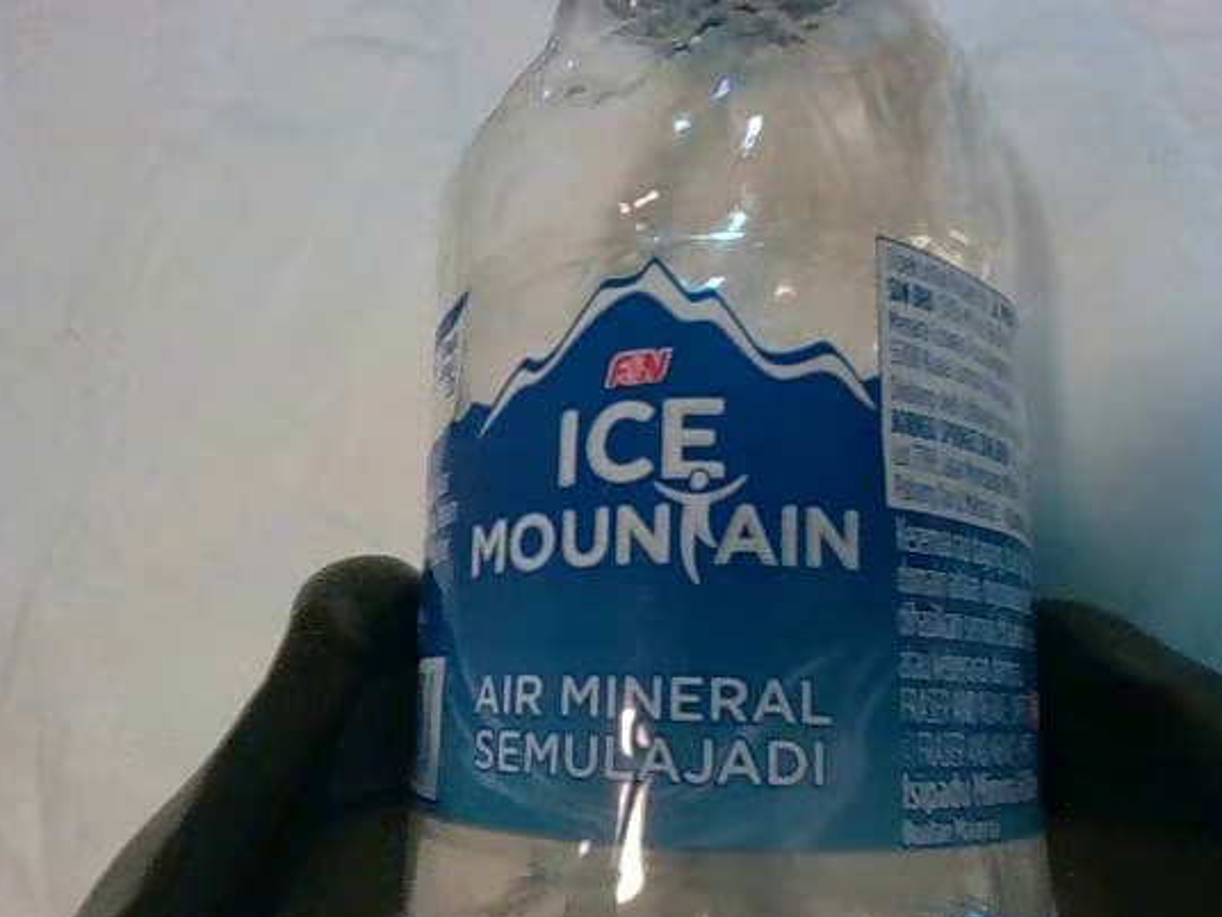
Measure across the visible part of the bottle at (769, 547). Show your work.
Physical size ≈ 5.3 cm
Endpoints: (427, 547), (1029, 547)
Size in the image = 1029 − 427 = 602 px
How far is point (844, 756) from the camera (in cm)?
6.9
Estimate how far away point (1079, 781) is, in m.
0.078
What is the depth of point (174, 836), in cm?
6.2
